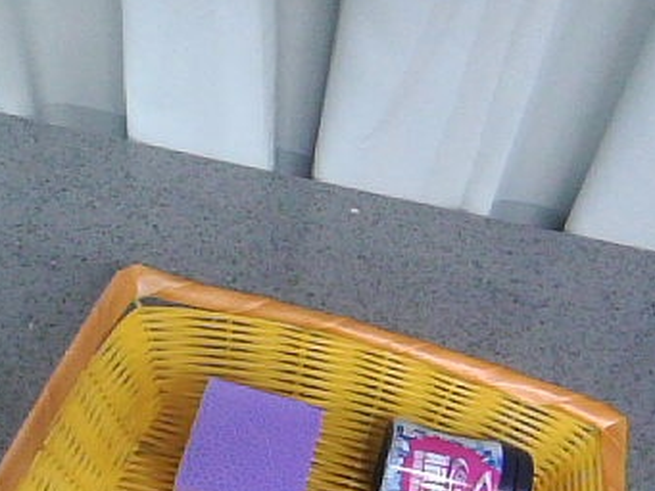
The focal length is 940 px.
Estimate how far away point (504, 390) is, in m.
0.510
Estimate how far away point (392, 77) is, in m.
0.574
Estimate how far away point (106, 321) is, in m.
0.484
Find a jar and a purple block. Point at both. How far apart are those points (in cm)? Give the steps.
Jar: pixel (469, 482), depth ≈ 48.6 cm
Purple block: pixel (244, 472), depth ≈ 44.8 cm
Offset across the image ≈ 11.2 cm
Depth offset = 48.6 − 44.8 = 3.8 cm
Straight-line distance = √(offset across the image² + depth offset²) = √(11.2² + 3.8²) = 11.8 cm
